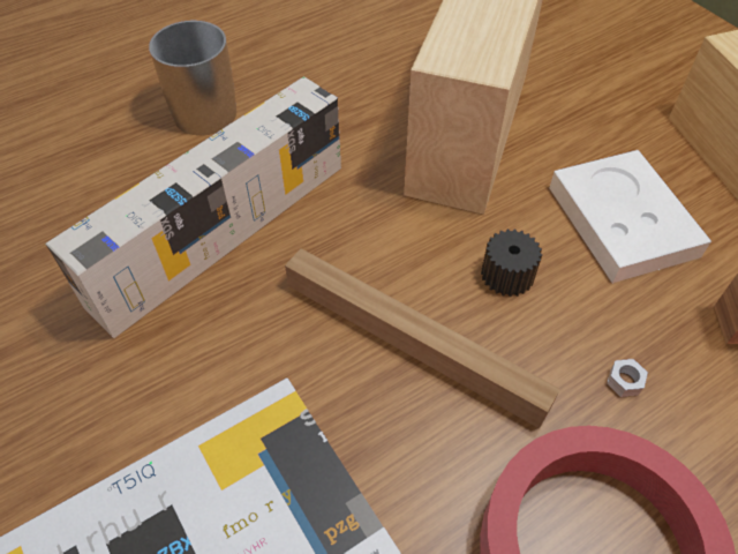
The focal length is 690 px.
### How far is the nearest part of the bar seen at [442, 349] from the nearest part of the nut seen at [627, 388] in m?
0.03 m

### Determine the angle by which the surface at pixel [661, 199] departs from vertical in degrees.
90 degrees

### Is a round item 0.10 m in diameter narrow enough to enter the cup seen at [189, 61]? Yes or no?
no

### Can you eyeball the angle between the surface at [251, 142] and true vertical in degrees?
90 degrees

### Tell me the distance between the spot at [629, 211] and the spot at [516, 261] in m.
0.08 m

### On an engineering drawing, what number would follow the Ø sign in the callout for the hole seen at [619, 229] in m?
0.01 m

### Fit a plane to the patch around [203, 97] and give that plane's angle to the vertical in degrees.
2 degrees

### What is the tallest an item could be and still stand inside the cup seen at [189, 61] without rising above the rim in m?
0.05 m

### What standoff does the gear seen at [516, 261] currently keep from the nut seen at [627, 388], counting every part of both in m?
0.06 m

